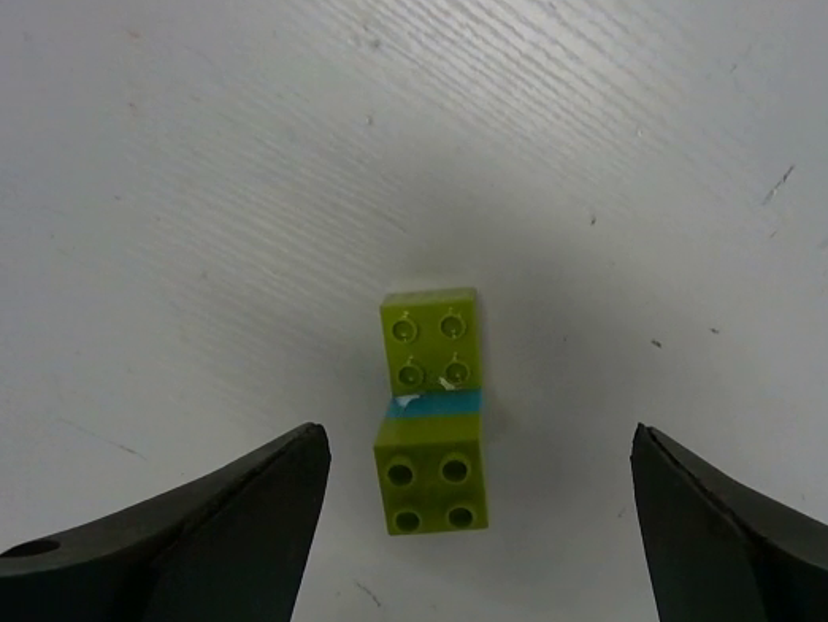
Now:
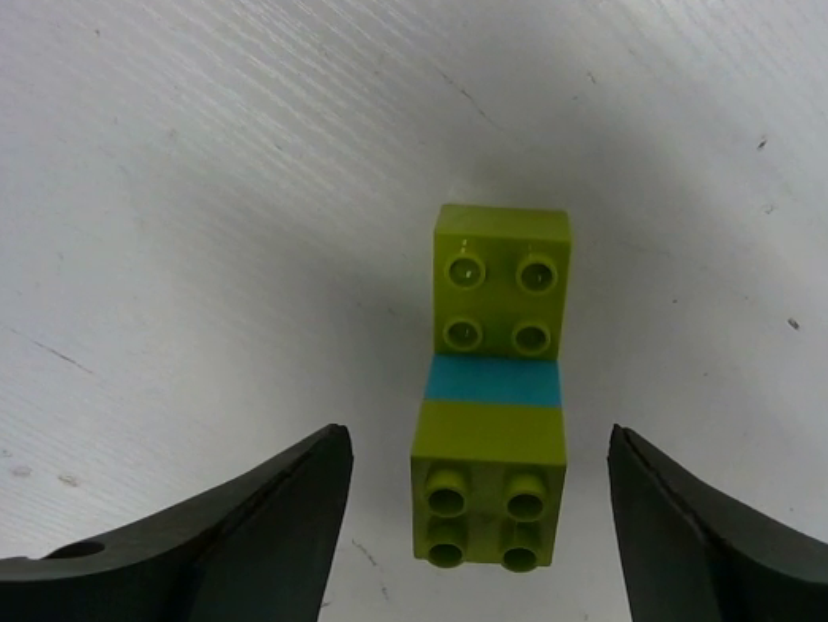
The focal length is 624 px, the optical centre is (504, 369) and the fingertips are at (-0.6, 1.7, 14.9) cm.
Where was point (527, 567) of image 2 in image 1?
[469, 527]
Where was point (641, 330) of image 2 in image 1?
[546, 365]
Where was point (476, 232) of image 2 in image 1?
[409, 304]
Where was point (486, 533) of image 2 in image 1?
[435, 503]
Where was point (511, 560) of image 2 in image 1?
[457, 522]
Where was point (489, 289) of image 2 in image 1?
[421, 340]
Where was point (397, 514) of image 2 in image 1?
[388, 544]
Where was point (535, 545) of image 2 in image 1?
[470, 504]
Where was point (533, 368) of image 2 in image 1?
[461, 394]
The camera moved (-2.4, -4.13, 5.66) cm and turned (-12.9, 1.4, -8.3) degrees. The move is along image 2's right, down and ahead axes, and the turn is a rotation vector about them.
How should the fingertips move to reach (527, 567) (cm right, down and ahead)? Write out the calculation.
In image 1: (469, 527)
Lens distortion: small
Without the rotation = (469, 527) rotated by (12.9, -1.4, 8.3) degrees = (443, 376)
Shift in y = 376 - 567 = -191 px
Pixels from centre = 376 - 369 = 7 px
Depth = (focal length * move down - pixels from centre * move ahead) / shift = (624 * (-4.13) - 7 * 5.66) / (-191) = (-2577.12 - 39.62) / (-191) = -2616.74 / (-191) = 13.7 cm
Right of the camera = (x - centre x) * depth / focal length = (527 - 504) * 13.7 / 624 = 0.5 cm
Down from the camera = (y - centre y) * depth / focal length = (567 - 369) * 13.7 / 624 = 4.3 cm
Offset = (right, down, depth) - fingertips = (0.5, 4.3, 13.7) - (-0.6, 1.7, 14.9) = (1.1, 2.6, -1.2) cm
Between the fingers? maybe
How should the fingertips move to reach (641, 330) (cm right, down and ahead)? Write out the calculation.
In image 1: (546, 365)
Lens distortion: small
Without the rotation = (546, 365) rotated by (12.9, -1.4, 8.3) degrees = (542, 228)
Shift in y = 228 - 330 = -102 px
Pixels from centre = 228 - 369 = -141 px
Depth = (focal length * move down - pixels from centre * move ahead) / shift = (624 * (-4.13) - (-141) * 5.66) / (-102) = (-2577.12 - (-798.06)) / (-102) = -1779.06 / (-102) = 17.4 cm
Right of the camera = (x - centre x) * depth / focal length = (641 - 504) * 17.4 / 624 = 3.8 cm
Down from the camera = (y - centre y) * depth / focal length = (330 - 369) * 17.4 / 624 = -1.1 cm
Offset = (right, down, depth) - fingertips = (3.8, -1.1, 17.4) - (-0.6, 1.7, 14.9) = (4.4, -2.8, 2.5) cm
Between the fingers? no
